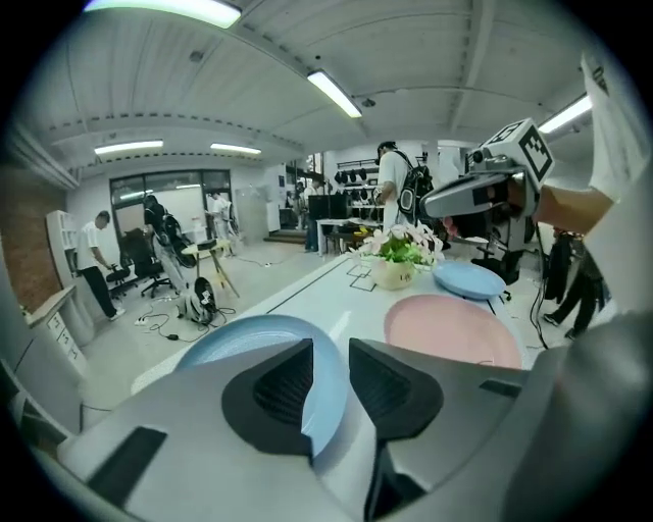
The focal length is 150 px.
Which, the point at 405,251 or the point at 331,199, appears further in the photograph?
the point at 331,199

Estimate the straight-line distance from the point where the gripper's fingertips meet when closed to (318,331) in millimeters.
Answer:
152

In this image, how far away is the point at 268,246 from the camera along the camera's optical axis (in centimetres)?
448.0

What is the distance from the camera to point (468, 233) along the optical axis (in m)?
0.173

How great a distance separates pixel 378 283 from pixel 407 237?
6.31 inches

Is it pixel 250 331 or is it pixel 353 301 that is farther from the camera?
pixel 353 301

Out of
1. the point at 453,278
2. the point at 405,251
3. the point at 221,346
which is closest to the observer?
the point at 221,346

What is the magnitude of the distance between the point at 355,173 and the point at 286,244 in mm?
2759

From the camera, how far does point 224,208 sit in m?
3.140

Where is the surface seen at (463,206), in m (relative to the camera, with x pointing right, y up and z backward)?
(0.143, 0.061, -0.129)

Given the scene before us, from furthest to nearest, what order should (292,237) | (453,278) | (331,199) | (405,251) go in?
(292,237) > (331,199) > (453,278) > (405,251)

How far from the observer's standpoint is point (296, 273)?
99.69 inches

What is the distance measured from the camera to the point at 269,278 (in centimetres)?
238.5

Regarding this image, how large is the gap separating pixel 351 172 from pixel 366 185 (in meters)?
0.440

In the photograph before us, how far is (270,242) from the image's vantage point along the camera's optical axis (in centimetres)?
497.7

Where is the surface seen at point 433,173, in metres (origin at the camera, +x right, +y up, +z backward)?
(2.248, 1.949, -2.704)

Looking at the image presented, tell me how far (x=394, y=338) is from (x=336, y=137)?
4658 mm

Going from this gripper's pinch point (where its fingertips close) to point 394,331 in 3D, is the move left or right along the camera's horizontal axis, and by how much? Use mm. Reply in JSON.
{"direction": "right", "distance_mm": 117}

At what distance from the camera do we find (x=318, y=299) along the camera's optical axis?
1.326 ft

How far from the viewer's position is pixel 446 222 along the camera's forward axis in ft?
0.615

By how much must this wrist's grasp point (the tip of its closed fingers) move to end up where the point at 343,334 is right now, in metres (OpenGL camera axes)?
(0.019, -0.086, -0.174)

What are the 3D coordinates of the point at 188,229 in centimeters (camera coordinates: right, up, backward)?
(-411.7, 97.7, -352.3)

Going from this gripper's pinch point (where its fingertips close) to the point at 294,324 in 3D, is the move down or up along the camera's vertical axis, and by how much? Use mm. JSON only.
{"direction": "down", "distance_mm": 64}

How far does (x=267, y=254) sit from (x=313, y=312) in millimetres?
3664

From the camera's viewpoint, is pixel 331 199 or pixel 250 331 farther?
pixel 331 199

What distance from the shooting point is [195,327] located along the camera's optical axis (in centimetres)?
123.7

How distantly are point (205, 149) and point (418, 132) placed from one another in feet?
17.500
